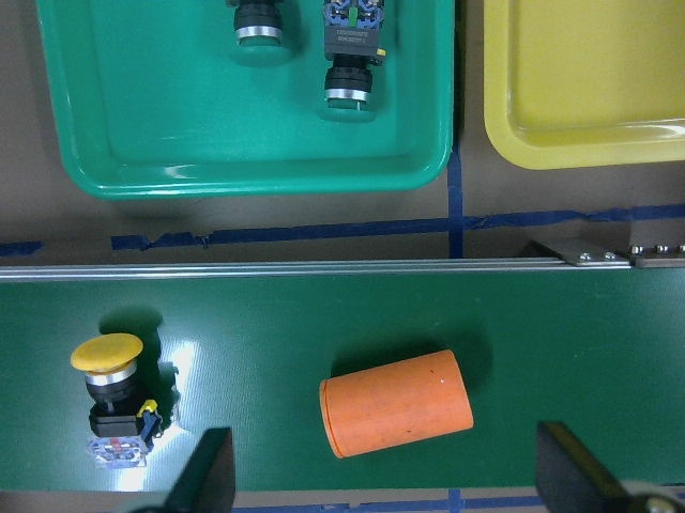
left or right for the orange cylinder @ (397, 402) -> Right
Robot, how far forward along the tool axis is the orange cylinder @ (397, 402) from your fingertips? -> Approx. 0.12 metres
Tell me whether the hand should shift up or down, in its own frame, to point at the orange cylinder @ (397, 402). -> Down
